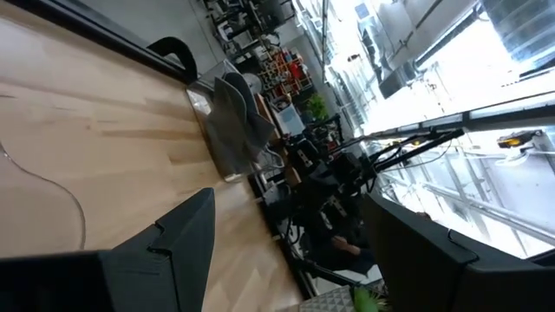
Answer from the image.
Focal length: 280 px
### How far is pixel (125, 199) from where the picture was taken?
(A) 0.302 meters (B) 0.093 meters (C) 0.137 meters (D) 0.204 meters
A

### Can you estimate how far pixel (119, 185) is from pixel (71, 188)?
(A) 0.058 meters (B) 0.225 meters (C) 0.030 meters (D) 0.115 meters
A

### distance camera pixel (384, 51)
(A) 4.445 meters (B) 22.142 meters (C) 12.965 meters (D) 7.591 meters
A

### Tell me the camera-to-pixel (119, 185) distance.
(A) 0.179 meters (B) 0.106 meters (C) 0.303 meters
C

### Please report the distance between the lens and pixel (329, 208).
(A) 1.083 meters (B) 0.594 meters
B

